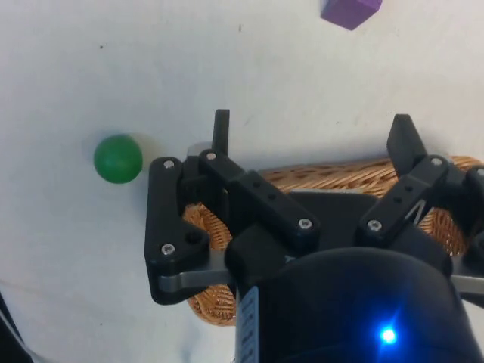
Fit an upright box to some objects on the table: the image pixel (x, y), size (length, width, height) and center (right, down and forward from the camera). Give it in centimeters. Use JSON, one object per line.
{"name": "green ball", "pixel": [117, 159], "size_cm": [3.9, 3.4, 3.8], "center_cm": [-11.1, -2.5, 42.3]}

